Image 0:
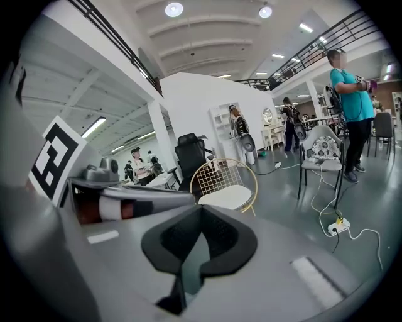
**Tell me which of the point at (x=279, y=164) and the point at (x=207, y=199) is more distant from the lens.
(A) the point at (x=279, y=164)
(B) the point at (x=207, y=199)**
(A) the point at (x=279, y=164)

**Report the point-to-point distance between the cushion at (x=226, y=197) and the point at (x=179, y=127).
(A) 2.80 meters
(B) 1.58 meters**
(A) 2.80 meters

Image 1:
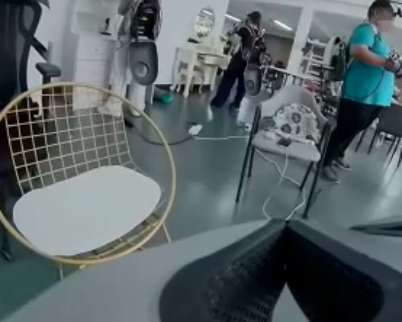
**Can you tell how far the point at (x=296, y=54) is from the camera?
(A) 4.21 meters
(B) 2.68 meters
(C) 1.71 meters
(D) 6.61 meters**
(A) 4.21 meters

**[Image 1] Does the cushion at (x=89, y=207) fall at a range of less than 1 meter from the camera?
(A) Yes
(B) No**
(A) Yes

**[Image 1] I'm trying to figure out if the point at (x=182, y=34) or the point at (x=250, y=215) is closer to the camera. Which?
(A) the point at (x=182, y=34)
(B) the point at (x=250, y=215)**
(B) the point at (x=250, y=215)

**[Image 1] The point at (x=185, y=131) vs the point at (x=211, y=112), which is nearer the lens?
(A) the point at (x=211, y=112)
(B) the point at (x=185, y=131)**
(B) the point at (x=185, y=131)

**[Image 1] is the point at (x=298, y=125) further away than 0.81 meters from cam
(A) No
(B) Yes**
(B) Yes

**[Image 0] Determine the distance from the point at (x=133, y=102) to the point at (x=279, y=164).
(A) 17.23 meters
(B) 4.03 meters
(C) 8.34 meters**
(B) 4.03 meters

